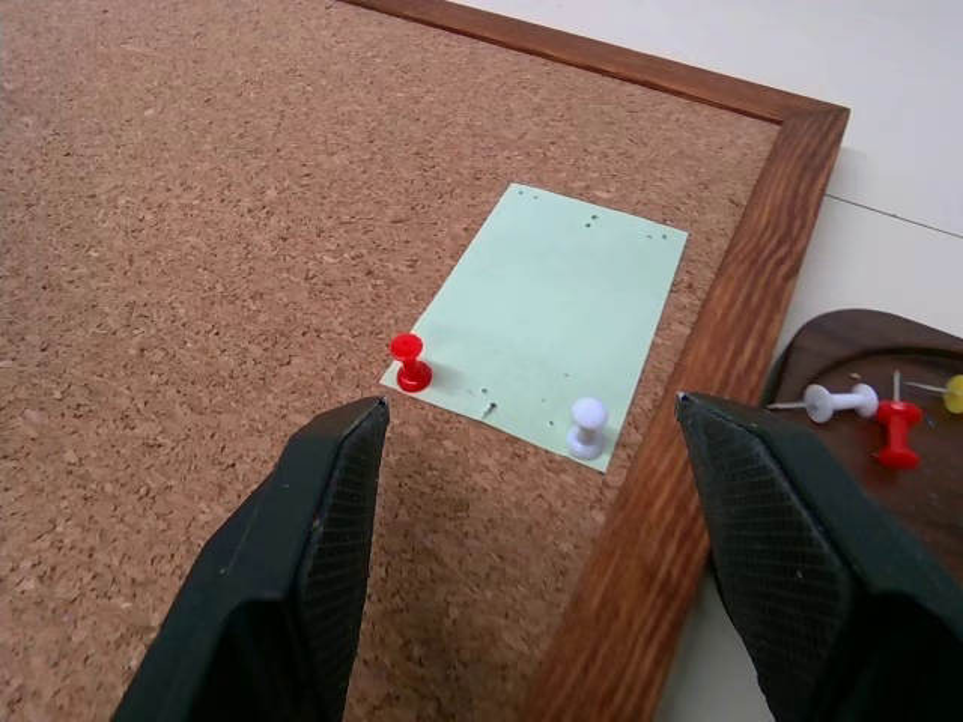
How wide does the green note measure in cm? Tell me briefly.
Measured across, the green note comes to 4.9 cm.

What distance separates the green note from the camera in cm? Tell me briefly.
Looking through the camera, the green note is about 13.8 cm away.

Say the depth of the tray. In cm, please. Tell me briefly.
In this image, the depth of the tray is roughly 13.3 cm.

